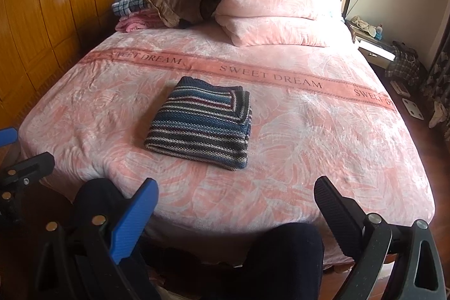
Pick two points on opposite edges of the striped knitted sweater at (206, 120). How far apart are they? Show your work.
Physical size ~ 24.4 cm
Opposite edges: (159, 109), (249, 131)
Size in the image = sqrt((249 - 159)**2 + (131 - 109)**2) = 93 px
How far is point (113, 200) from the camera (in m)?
0.35
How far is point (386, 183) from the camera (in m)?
0.45
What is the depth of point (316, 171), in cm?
46.7
